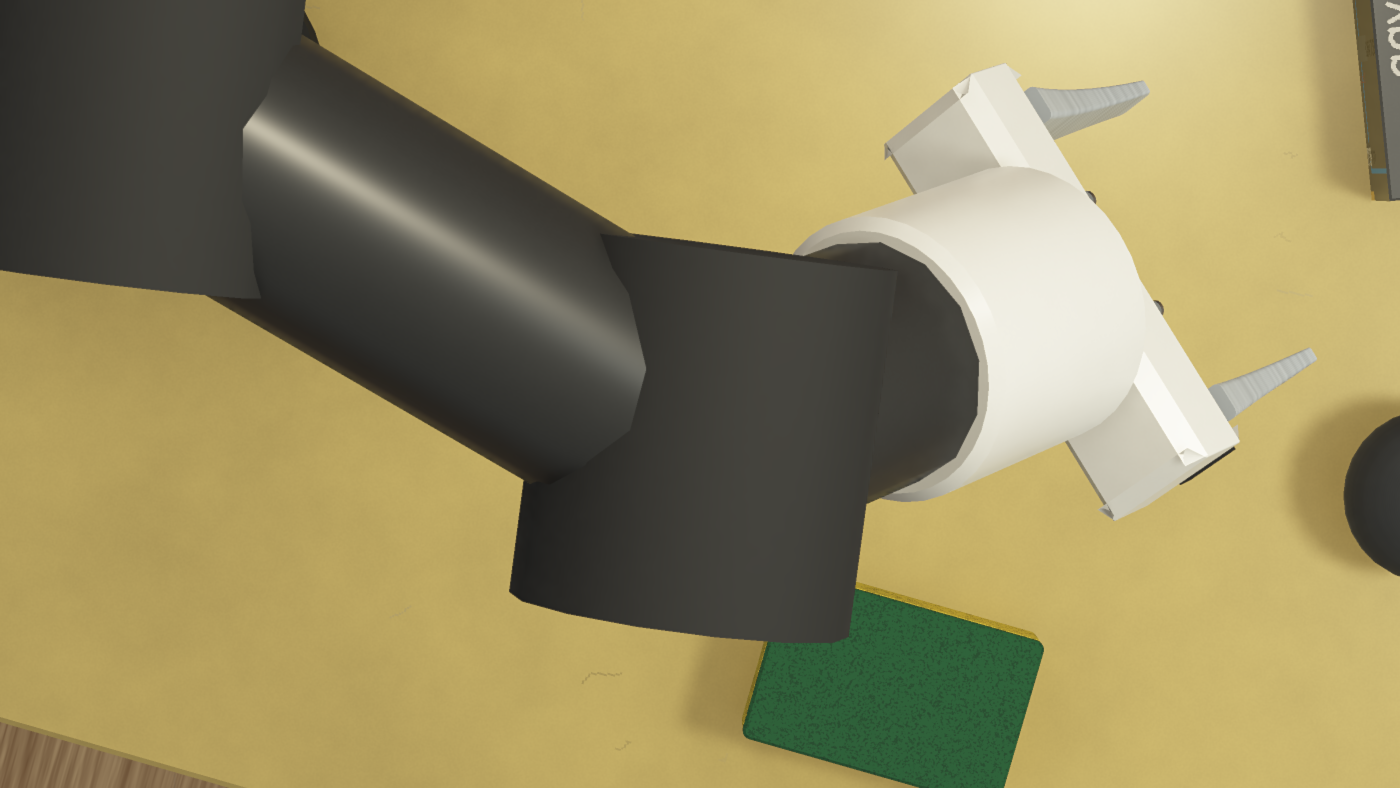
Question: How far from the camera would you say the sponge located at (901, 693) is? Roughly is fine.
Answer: approximately 1.4m

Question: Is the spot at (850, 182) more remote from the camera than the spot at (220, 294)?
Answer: yes

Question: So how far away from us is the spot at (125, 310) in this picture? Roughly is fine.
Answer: approximately 1.4m

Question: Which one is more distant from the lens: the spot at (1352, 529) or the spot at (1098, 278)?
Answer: the spot at (1352, 529)

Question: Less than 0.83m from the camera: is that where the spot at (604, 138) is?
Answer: no

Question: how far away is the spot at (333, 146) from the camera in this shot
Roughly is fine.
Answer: approximately 1.0m

